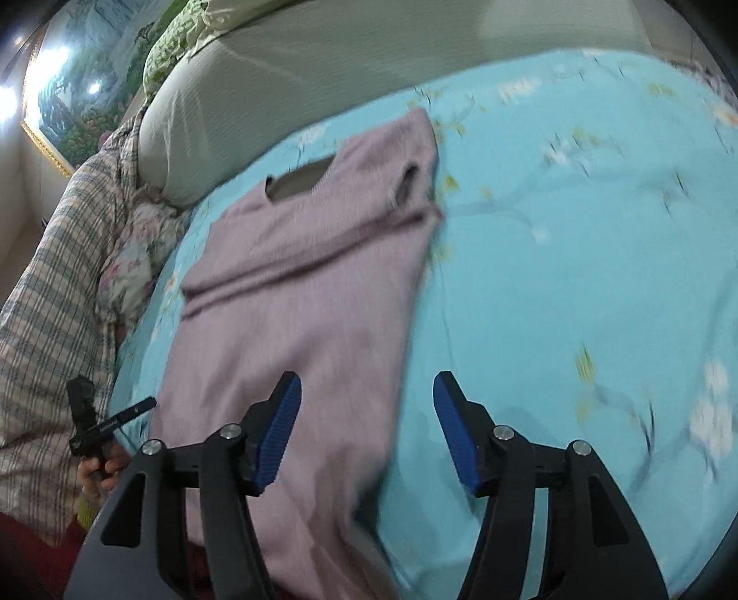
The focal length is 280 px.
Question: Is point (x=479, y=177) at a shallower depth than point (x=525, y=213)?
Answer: Nope

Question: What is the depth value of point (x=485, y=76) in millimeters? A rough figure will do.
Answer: 320 mm

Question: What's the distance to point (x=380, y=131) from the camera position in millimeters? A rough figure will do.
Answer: 358 mm

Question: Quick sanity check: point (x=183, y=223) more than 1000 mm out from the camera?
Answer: Nope

